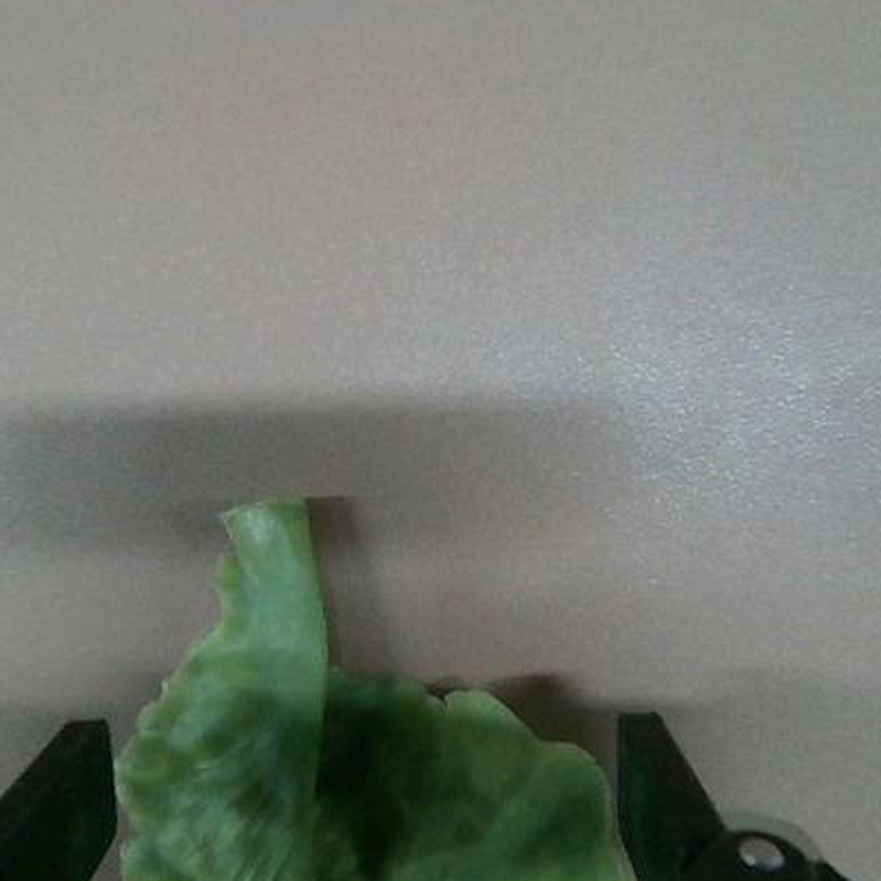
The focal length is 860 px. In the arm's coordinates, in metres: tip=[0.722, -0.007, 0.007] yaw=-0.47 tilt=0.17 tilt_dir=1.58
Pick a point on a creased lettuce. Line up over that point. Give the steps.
Creased lettuce: pixel (313, 802)
Spot straight below the gripper: (372, 716)
Gap right in the picture ≈ -0.011 m
Gap up in the picture ≈ -0.014 m
Picture right, in the arm's axes = (cos(yaw), sin(yaw)) = (cos(-0.47), sin(-0.47)) = (0.892, -0.453)
Picture up, in the arm's axes = (-sin(yaw), cos(yaw)) = (0.453, 0.892)
Move = gap right · picture right + gap up · picture up = -0.011 · (0.892, -0.453) + (-0.014) · (0.453, 0.892) = (-0.016, -0.008) m
Target = tip + move = (0.722, -0.007) + (-0.016, -0.008) = (0.706, -0.015) m
Length of the move = √((-0.016)² + (-0.008)²) = 0.018 m
Lined up before the move (within 0.02 m)? 0.018 < 0.02, so yes
